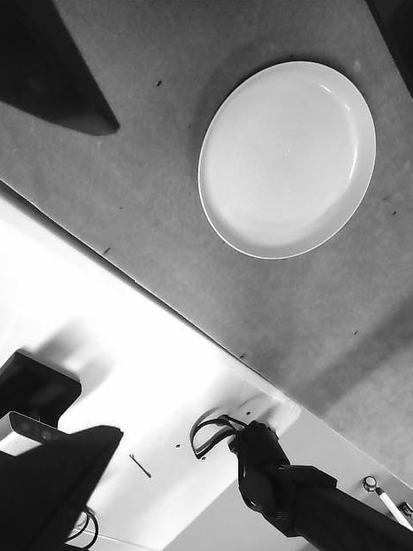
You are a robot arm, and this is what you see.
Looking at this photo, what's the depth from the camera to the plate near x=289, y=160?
39.9 centimetres.
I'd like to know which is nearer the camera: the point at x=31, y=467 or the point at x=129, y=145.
The point at x=31, y=467.
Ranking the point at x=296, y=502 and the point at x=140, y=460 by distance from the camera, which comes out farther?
The point at x=140, y=460.
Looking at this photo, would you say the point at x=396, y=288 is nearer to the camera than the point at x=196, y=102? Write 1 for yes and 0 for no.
0
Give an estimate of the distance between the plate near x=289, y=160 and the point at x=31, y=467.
36.4 centimetres.
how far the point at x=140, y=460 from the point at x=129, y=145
40.4 centimetres.
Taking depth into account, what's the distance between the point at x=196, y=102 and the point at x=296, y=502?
41.9 centimetres.
